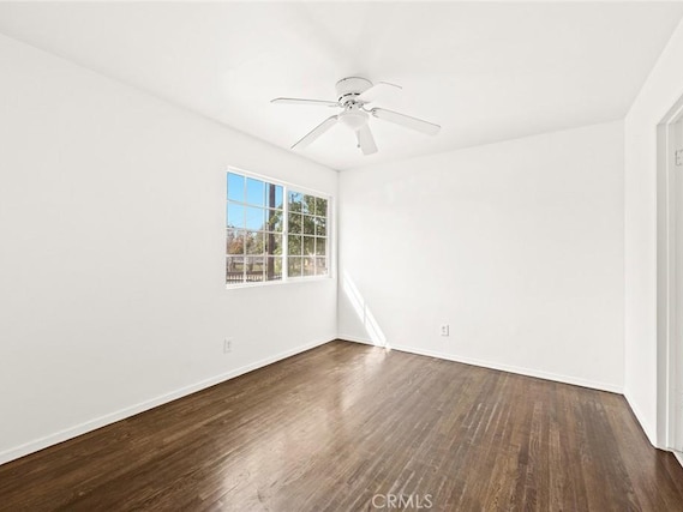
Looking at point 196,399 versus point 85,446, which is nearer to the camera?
point 85,446

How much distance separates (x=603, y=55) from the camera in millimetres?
2109

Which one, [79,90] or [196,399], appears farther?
[196,399]

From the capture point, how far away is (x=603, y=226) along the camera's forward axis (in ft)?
10.3

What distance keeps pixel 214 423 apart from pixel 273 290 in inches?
64.3

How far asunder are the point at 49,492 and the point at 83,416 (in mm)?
618

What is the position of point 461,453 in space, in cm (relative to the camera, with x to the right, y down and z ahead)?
(76, 125, 211)

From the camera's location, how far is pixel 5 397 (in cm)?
192

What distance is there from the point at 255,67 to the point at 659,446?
3626mm

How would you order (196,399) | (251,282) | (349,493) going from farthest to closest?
(251,282) → (196,399) → (349,493)

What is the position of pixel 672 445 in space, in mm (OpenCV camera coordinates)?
(2077, 1191, 2129)

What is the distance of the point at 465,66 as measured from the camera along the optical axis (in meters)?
2.22

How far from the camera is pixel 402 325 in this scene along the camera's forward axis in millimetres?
4350

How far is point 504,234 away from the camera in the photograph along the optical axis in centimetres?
364

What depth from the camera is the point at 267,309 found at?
3.74 meters

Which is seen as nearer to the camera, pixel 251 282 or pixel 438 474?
pixel 438 474

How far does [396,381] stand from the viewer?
3.28 meters

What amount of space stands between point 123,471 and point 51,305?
1135 mm

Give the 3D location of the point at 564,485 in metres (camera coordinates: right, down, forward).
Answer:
(1.22, 1.25, 1.84)

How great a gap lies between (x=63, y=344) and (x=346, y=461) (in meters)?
1.99

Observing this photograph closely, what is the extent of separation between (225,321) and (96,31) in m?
2.41

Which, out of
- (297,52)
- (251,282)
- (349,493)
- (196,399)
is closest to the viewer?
(349,493)

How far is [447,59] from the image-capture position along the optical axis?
2138 millimetres
